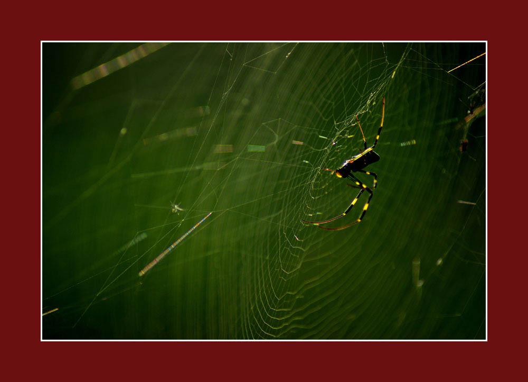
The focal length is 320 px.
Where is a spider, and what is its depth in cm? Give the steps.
Pixel: (357, 167)
Edge pixels: (335, 230), (384, 98)
Apparent span = sqrt((384 - 335)**2 + (230 - 98)**2) = 141 px
Physical span ~ 8.0 cm
Distance from the camera = focal length * physical span / apparent span = 320 * 8.0 / 141 = 18.2 cm
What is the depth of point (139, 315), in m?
0.19
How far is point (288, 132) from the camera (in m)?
0.18
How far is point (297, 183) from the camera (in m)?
0.19
